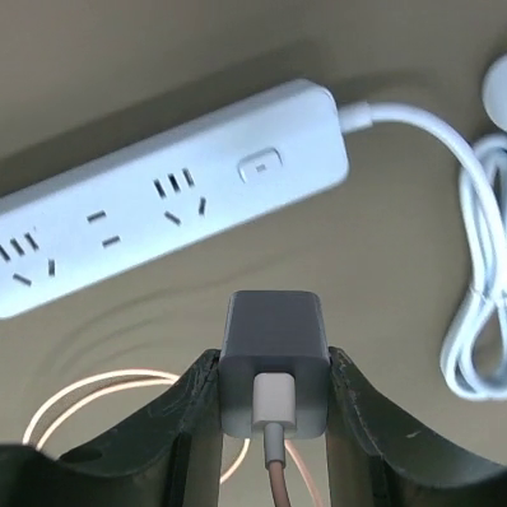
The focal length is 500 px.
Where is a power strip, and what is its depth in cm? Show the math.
Pixel: (204, 177)
Edges: (124, 149), (166, 253)
Size in the image = √((166 - 124)² + (253 - 149)²) = 112 px
Physical size ≈ 4.7 cm
Depth = focal length × physical size / size in the image = 500 × 4.7 / 112 = 21.0 cm
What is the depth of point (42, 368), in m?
0.270
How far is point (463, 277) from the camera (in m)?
0.306
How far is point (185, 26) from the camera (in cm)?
20.0
